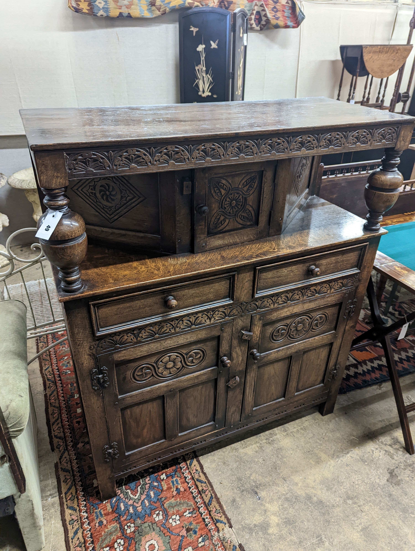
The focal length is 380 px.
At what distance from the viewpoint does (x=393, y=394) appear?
2582 millimetres

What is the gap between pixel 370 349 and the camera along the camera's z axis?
9.82 feet

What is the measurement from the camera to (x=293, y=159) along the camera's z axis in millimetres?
1697

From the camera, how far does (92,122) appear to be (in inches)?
58.4

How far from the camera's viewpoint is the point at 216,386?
76.1 inches

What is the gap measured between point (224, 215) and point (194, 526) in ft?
4.95

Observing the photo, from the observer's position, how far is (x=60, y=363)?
278cm

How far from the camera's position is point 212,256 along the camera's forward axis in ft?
5.39

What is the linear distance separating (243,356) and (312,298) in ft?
1.51

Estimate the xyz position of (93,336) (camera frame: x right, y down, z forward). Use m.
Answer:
(-0.45, 0.24, 1.50)

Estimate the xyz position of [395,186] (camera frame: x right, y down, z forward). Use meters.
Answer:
(0.85, -0.40, 1.70)

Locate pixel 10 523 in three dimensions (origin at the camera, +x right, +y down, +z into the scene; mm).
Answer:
(-946, 1189, 1807)

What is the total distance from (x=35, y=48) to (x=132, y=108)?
301 cm

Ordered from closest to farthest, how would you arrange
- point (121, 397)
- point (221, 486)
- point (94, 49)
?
point (121, 397) → point (221, 486) → point (94, 49)

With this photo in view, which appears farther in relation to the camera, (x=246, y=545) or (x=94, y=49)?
(x=94, y=49)

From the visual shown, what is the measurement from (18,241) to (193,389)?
3759mm

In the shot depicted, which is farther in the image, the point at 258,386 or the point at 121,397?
the point at 258,386

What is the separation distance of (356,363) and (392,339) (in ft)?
1.29

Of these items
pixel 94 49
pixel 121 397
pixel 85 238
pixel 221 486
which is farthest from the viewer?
pixel 94 49

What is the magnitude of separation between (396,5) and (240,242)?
5.64 meters

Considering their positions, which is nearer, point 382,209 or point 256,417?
point 382,209

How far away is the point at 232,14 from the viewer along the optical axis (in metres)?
3.98

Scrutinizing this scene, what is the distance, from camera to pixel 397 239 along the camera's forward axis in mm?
2643
